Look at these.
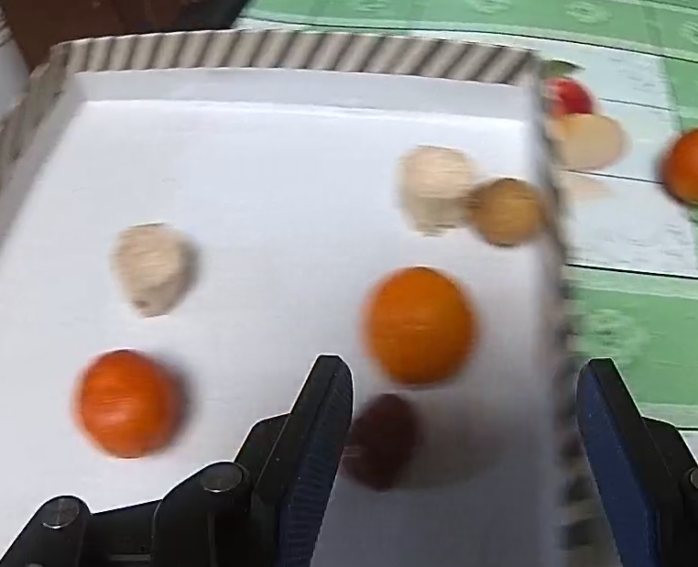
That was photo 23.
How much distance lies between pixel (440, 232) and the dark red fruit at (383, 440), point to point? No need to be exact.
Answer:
80mm
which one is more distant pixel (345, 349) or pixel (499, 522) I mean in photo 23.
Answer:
Pixel (345, 349)
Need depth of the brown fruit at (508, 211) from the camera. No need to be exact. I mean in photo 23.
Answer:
181mm
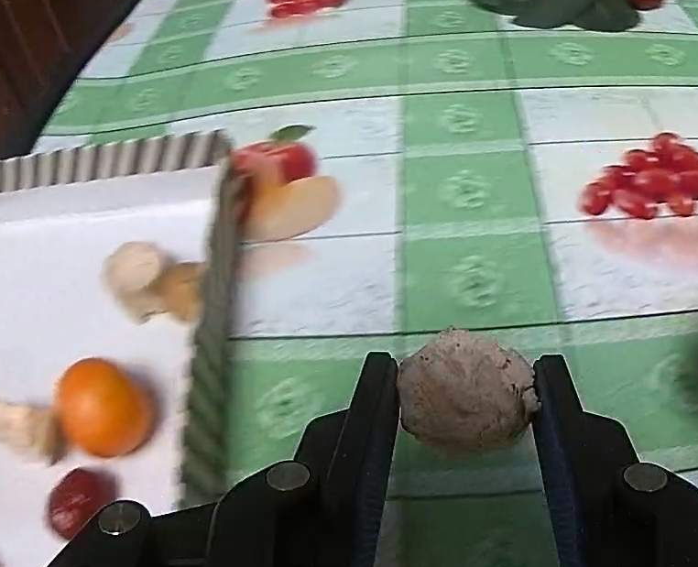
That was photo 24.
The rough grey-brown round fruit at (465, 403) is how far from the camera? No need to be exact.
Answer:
112mm
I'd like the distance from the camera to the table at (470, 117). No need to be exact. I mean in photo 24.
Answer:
264mm
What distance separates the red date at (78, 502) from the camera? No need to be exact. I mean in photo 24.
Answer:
162mm
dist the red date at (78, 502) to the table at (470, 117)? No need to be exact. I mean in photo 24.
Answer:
238mm
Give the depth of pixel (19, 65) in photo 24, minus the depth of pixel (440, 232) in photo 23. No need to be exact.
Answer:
978mm
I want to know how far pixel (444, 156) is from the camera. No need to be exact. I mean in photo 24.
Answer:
251mm
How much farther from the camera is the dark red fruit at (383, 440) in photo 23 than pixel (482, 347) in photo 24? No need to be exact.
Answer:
41mm
